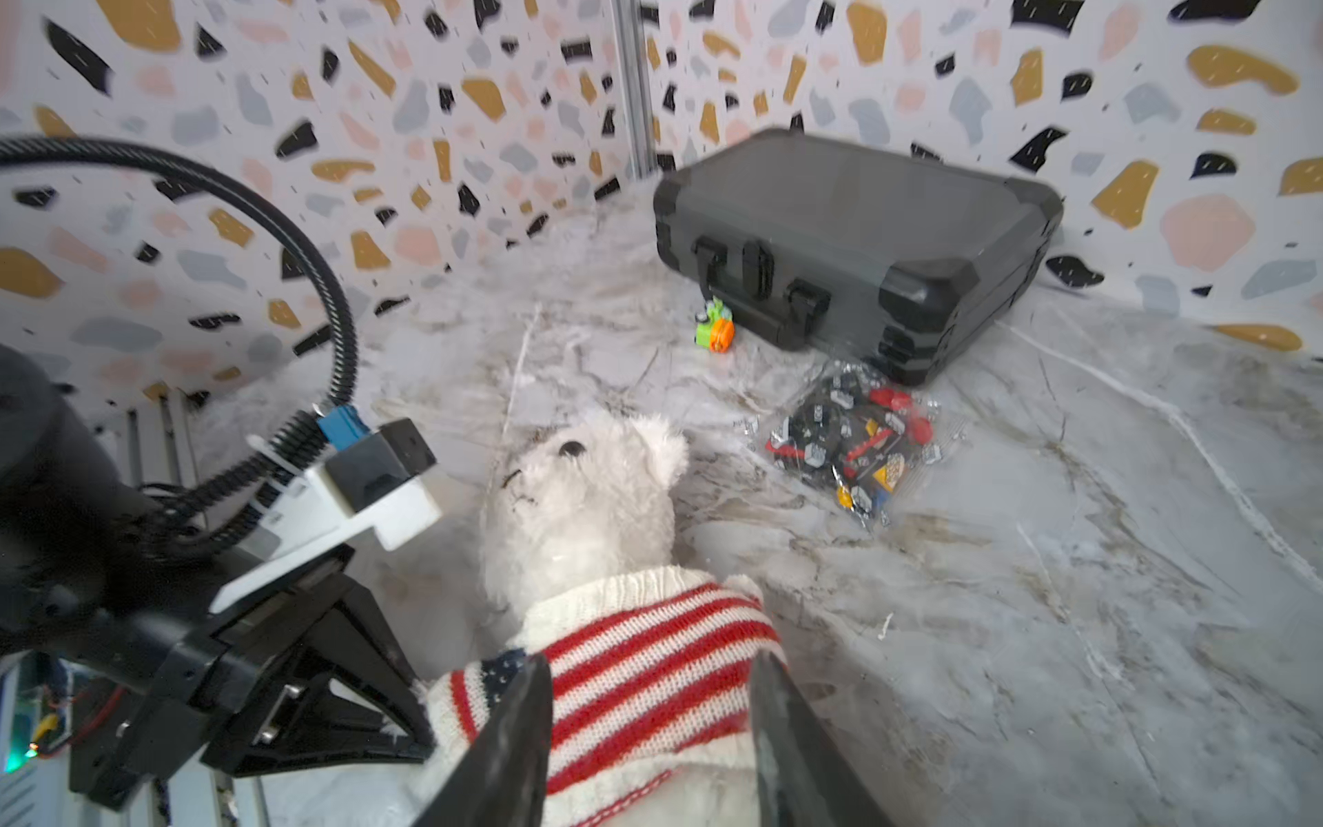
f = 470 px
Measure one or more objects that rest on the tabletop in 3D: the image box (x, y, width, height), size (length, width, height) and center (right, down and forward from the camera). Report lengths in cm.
- plastic bag of parts: [757, 361, 204, 166]; [12.1, 9.4, 4.3]; [14.7, 1.4, 34.7] cm

